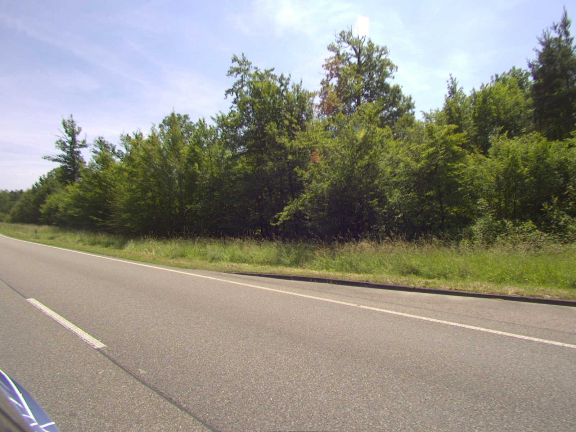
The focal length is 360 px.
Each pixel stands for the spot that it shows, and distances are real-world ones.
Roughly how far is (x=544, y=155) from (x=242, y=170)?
18.6 meters

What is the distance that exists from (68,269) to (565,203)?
17.9 meters

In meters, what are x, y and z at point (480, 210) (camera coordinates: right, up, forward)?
(8.32, 0.25, 15.17)

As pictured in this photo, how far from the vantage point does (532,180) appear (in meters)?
14.5

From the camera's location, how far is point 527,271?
8.79m

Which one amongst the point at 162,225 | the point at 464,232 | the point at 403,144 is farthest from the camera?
the point at 162,225

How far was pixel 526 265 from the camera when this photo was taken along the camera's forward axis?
899 centimetres

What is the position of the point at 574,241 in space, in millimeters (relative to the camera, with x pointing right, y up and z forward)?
(9861, -846, 11958)

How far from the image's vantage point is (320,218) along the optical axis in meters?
17.1

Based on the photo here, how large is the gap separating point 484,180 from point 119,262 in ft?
53.0

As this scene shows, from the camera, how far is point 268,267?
11508mm

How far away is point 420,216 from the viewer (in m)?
14.6

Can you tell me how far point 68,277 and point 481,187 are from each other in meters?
15.6

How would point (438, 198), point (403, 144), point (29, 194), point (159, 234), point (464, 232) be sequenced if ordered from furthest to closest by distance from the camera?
1. point (29, 194)
2. point (159, 234)
3. point (403, 144)
4. point (438, 198)
5. point (464, 232)

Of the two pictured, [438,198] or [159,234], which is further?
[159,234]

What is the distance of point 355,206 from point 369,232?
55.1 inches

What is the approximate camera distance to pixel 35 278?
10.1 m

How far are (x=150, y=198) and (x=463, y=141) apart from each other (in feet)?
73.0

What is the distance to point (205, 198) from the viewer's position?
26.1 metres

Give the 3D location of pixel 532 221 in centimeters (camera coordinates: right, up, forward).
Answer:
(871, -21, 1246)

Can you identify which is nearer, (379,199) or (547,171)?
(547,171)

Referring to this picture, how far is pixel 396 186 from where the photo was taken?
17.0m
